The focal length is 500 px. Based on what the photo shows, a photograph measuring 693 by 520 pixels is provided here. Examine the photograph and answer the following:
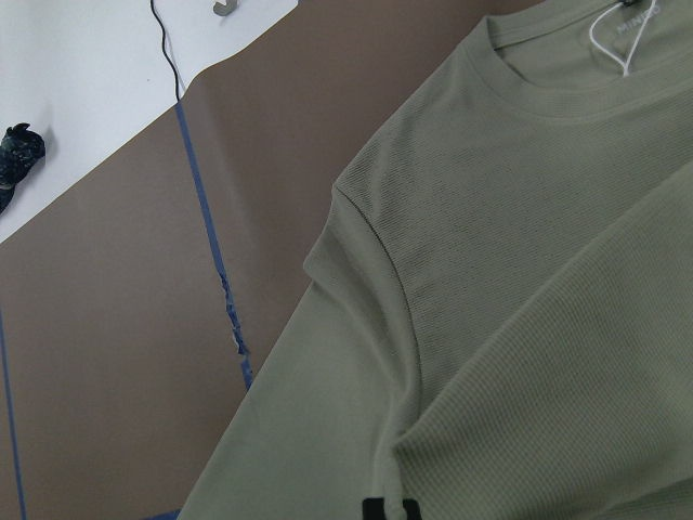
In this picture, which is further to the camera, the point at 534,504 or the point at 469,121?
the point at 469,121

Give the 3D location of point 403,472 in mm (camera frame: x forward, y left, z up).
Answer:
(183, -20, -78)

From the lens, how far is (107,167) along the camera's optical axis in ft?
1.94

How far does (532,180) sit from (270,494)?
33.0cm

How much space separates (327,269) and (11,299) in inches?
20.11

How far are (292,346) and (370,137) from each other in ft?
0.62

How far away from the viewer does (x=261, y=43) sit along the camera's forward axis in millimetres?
484

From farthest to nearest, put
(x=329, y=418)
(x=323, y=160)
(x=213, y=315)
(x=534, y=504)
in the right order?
(x=213, y=315)
(x=323, y=160)
(x=329, y=418)
(x=534, y=504)

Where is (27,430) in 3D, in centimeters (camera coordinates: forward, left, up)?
(62.1, 39.9, -21.5)

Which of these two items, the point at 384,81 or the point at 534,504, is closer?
the point at 534,504

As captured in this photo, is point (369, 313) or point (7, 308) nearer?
point (369, 313)

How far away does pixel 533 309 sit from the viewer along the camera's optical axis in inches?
8.21

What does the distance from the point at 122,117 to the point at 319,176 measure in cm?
46.7

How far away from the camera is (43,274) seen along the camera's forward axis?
0.64 m

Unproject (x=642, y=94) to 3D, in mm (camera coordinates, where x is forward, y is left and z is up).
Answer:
(314, -186, 103)

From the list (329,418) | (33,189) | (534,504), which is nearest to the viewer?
(534,504)

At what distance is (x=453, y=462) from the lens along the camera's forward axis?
0.616 feet

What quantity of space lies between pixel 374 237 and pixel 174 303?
0.24 m

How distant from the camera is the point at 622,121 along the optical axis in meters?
0.32

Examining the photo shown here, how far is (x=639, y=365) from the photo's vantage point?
0.23 m

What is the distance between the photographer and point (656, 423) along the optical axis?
222mm

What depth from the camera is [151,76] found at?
2.395 feet

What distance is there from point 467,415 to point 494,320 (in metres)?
0.17
